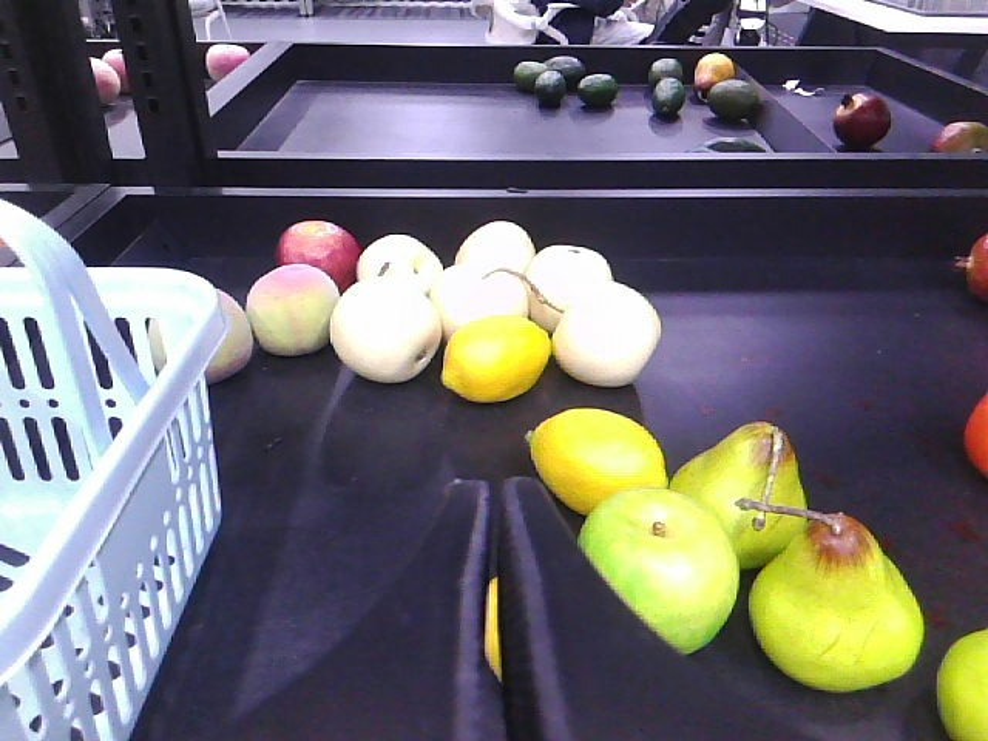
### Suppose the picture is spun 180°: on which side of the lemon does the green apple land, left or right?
Left.

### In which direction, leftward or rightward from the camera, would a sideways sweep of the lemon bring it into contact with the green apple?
Rightward.

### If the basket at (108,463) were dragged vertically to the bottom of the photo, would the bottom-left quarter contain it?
Yes.

